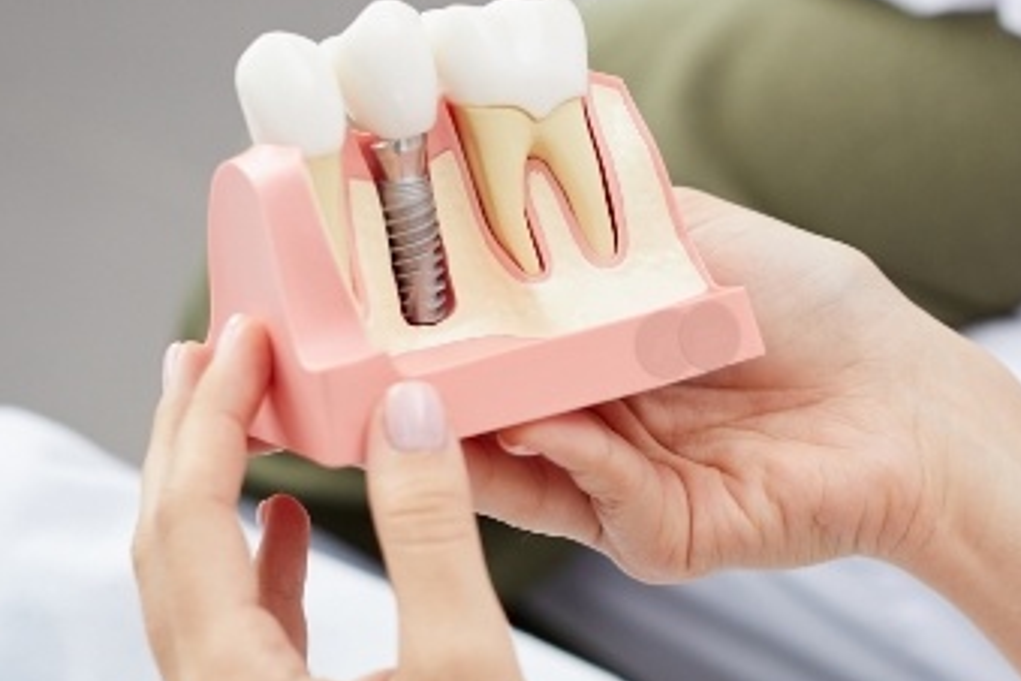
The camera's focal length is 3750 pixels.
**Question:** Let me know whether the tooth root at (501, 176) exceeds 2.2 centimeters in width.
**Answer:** no

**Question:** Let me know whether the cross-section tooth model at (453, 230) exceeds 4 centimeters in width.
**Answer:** yes

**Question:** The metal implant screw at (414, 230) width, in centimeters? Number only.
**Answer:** 1.0

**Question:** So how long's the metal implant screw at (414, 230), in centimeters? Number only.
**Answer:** 3.6

